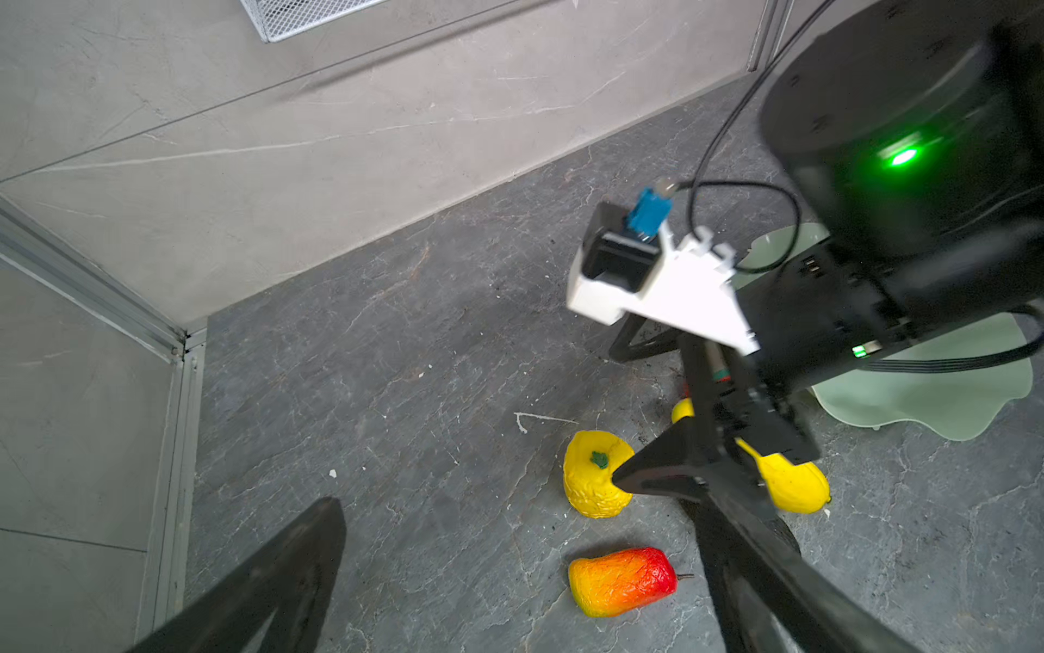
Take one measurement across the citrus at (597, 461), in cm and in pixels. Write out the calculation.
True span: about 7.1 cm
Edge pixels: (596, 518), (599, 431)
Span in pixels = sqrt((599 - 596)^2 + (518 - 431)^2) = 87 px
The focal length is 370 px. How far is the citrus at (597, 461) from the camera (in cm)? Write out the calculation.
Distance = focal length * true span / span in pixels = 370 * 7.1 / 87 = 30.2 cm
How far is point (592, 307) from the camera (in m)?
0.181
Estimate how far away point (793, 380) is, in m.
0.176
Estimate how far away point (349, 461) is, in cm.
39.5
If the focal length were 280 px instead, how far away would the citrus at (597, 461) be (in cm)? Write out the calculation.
Distance = focal length * true span / span in pixels = 280 * 7.1 / 87 = 22.9 cm
